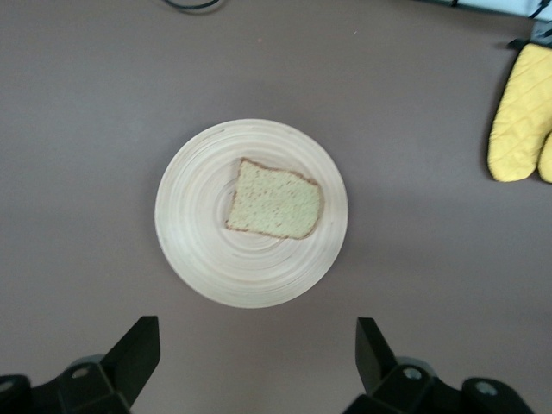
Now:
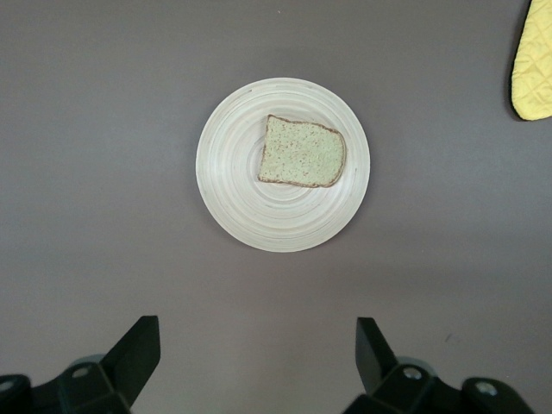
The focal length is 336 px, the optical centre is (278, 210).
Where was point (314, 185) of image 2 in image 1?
[287, 237]
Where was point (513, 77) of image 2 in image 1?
[491, 138]
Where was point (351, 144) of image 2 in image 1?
[329, 196]
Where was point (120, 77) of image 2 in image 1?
[66, 96]
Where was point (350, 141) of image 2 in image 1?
[328, 192]
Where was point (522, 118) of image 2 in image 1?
[495, 179]
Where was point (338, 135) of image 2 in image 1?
[316, 187]
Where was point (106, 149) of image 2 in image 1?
[46, 180]
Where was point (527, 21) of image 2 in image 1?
[508, 83]
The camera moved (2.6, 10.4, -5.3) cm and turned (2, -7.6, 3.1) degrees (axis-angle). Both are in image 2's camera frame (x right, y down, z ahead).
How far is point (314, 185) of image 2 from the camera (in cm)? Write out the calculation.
Same point in image 1: (287, 237)
Lens distortion: small
Without the rotation = (287, 237) rotated by (-2, 7.6, -3.1) degrees = (334, 248)
Disparity in y = 248 - 185 = 63 px
Pixels from centre = 248 - 210 = 38 px
Depth = (focal length * move down - pixels from centre * move ahead) / disparity = (336 * 10.4 - 38 * (-5.3)) / 63 = (3494.4 - (-201.4)) / 63 = 3695.8 / 63 = 58.7 cm
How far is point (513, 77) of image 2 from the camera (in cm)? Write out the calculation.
Same point in image 1: (491, 138)
Lens distortion: small
Without the rotation = (491, 138) rotated by (-2, 7.6, -3.1) degrees = (553, 130)
Disparity in y = 130 - 77 = 53 px
Pixels from centre = 130 - 210 = -80 px
Depth = (focal length * move down - pixels from centre * move ahead) / disparity = (336 * 10.4 - (-80) * (-5.3)) / 53 = (3494.4 - 424) / 53 = 3070.4 / 53 = 57.9 cm
